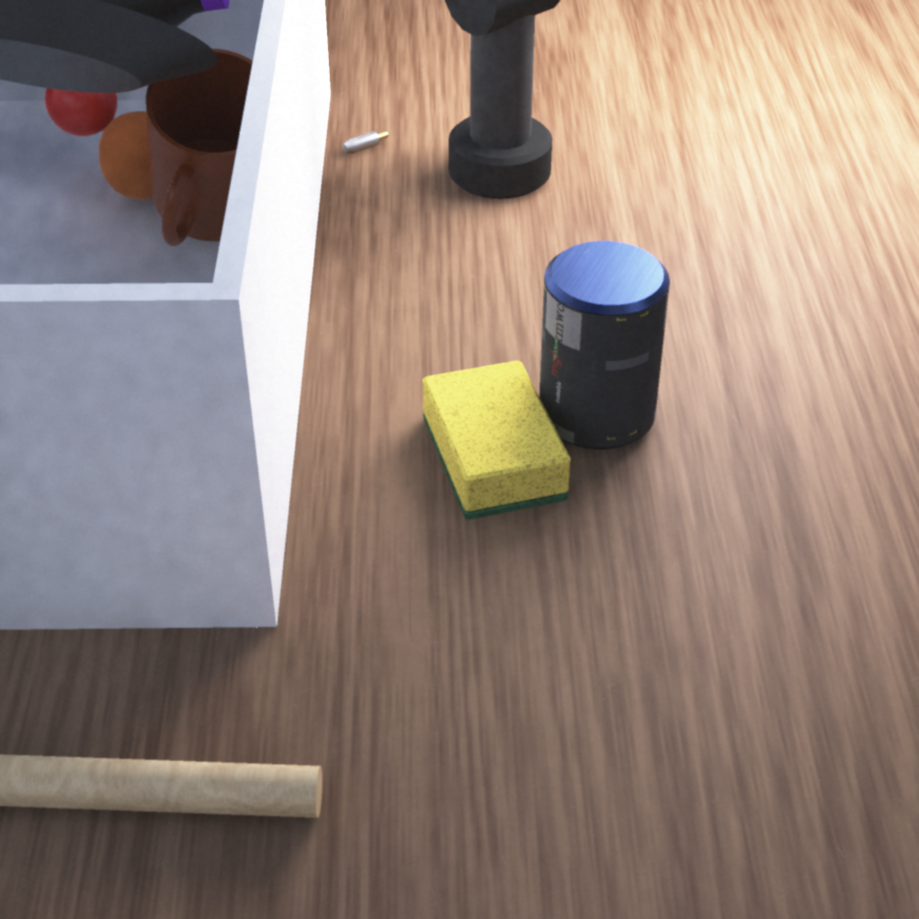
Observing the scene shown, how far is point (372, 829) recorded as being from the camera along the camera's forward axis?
29.90 inches

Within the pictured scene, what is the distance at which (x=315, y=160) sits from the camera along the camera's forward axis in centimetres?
115.3

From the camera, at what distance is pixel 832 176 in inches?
47.60

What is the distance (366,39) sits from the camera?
138.1cm

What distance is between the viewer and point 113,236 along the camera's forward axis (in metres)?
1.142

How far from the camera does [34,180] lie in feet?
3.937

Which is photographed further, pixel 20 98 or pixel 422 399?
pixel 20 98

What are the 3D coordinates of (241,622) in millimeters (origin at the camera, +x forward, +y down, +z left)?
(856, 89, 119)

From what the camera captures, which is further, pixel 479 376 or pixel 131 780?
pixel 479 376

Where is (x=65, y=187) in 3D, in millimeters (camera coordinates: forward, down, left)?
(1193, -208, 300)

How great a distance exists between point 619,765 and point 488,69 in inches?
21.98

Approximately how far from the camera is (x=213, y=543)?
2.676ft

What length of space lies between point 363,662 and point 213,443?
0.501 ft

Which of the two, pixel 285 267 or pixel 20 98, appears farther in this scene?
pixel 20 98

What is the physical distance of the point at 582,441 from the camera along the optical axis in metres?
0.962

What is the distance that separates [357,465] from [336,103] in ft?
1.485

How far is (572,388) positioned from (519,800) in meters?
0.272
